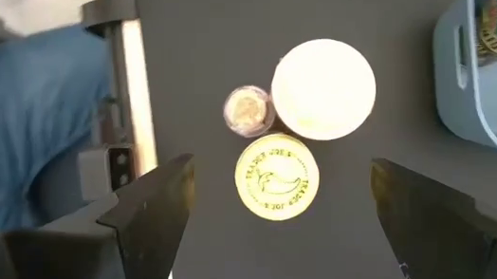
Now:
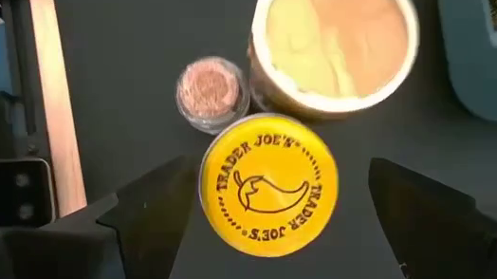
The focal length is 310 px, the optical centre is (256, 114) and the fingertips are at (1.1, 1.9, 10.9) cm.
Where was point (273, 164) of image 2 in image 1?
[279, 166]
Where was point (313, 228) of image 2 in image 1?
[302, 205]
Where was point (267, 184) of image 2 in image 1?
[275, 177]
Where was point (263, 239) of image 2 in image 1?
[271, 209]
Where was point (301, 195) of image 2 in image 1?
[295, 185]
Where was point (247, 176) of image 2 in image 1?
[263, 171]
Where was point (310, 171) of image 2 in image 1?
[302, 171]
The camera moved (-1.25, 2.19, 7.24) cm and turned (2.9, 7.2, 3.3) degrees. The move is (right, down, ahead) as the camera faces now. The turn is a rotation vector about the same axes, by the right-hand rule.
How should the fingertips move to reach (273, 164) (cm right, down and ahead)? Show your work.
Same point in image 1: (279, 166)
Lens distortion: small
Without the rotation = (279, 166) rotated by (-2.9, -7.2, -3.3) degrees = (243, 182)
Shift in x = 243 − 273 = -30 px
Pixels from centre = 243 − 256 = -13 px
Depth = (focal length × move right − pixels from centre × move ahead) / shift = (310 × (-1.25) − (-13) × 7.24) / (-30) = (-387.5 − (-94.12)) / (-30) = -293.38 / (-30) = 9.8 cm
Right of the camera = (x − centre x) × depth / focal length = (273 − 256) × 9.8 / 310 = 0.5 cm
Down from the camera = (y − centre y) × depth / focal length = (164 − 114) × 9.8 / 310 = 1.6 cm
Offset = (right, down, depth) − fingertips = (0.5, 1.6, 9.8) − (1.1, 1.9, 10.9) = (-0.6, -0.3, -1.1) cm
Would the fingertips close on that exact spot? yes
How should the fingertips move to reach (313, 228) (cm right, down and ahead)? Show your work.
Same point in image 1: (302, 205)
Lens distortion: small
Without the rotation = (302, 205) rotated by (-2.9, -7.2, -3.3) degrees = (269, 219)
Shift in x = 269 − 313 = -44 px
Pixels from centre = 269 − 256 = 13 px
Depth = (focal length × move right − pixels from centre × move ahead) / shift = (310 × (-1.25) − 13 × 7.24) / (-44) = (-387.5 − 94.12) / (-44) = -481.62 / (-44) = 10.9 cm
Right of the camera = (x − centre x) × depth / focal length = (313 − 256) × 10.9 / 310 = 2.0 cm
Down from the camera = (y − centre y) × depth / focal length = (228 − 114) × 10.9 / 310 = 4.0 cm
Offset = (right, down, depth) − fingertips = (2.0, 4.0, 10.9) − (1.1, 1.9, 10.9) = (0.9, 2.1, 0.0) cm
Would the fingertips close on that exact spot? no
